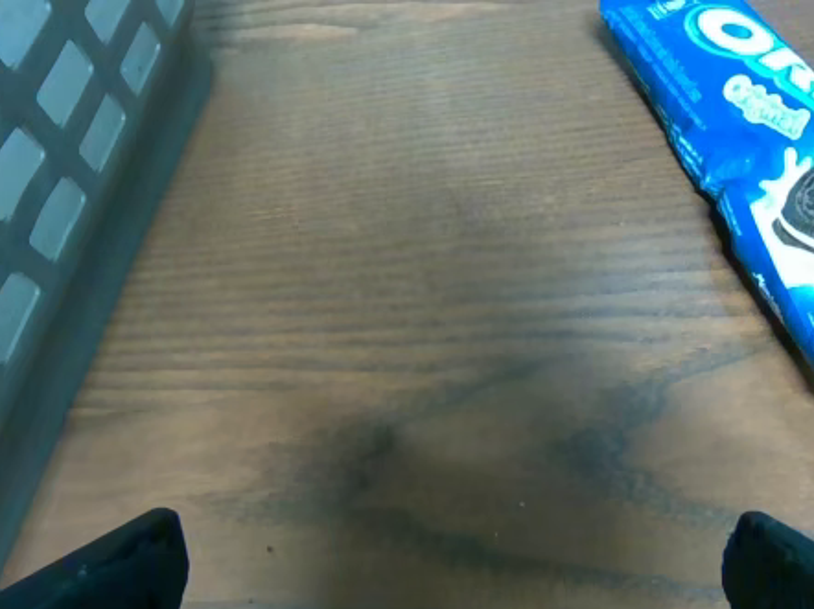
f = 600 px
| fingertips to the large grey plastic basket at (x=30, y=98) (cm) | 17.3 |
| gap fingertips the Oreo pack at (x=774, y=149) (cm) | 17.6 |
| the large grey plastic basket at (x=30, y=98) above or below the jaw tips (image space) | above |
